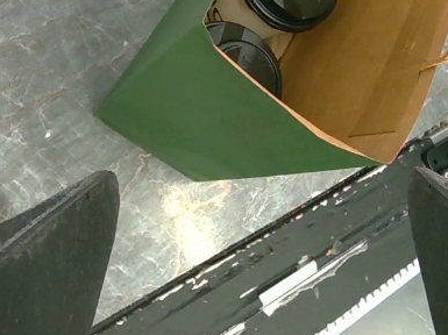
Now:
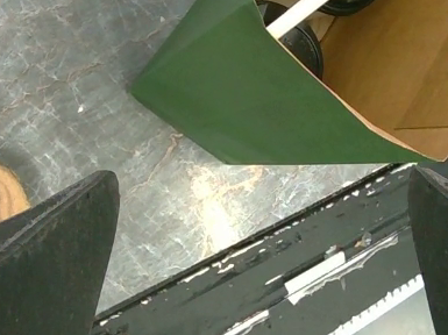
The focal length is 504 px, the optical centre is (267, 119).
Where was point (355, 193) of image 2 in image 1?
[323, 203]
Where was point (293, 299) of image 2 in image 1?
[268, 310]
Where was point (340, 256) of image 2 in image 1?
[312, 265]
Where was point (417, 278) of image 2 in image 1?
[388, 282]
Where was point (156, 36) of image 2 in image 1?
[120, 60]
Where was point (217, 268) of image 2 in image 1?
[191, 284]
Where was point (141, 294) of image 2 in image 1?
[116, 315]
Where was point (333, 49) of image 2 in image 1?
[292, 64]
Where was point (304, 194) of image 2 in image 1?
[273, 207]
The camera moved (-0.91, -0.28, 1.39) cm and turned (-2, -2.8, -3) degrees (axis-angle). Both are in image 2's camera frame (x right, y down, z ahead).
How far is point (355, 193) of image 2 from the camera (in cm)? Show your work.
Match in image 1: (323, 203)
Lens distortion: small
With the camera's turn undone = (323, 203) rotated by (2, 2.8, 3) degrees = (344, 189)
Parallax in x = 344 - 355 = -11 px
Pixels from centre = 344 - 267 = 77 px
Depth = (focal length * move right - pixels from centre * move ahead) / parallax = (504 * (-0.91) - 77 * 1.39) / (-11) = (-458.64 - 107.03) / (-11) = -565.67 / (-11) = 51.4 cm
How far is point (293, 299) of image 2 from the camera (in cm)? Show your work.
Match in image 1: (268, 310)
Lens distortion: small
With the camera's turn undone = (268, 310) rotated by (2, 2.8, 3) degrees = (283, 291)
Parallax in x = 283 - 293 = -10 px
Pixels from centre = 283 - 267 = 16 px
Depth = (focal length * move right - pixels from centre * move ahead) / parallax = (504 * (-0.91) - 16 * 1.39) / (-10) = (-458.64 - 22.24) / (-10) = -480.88 / (-10) = 48.1 cm
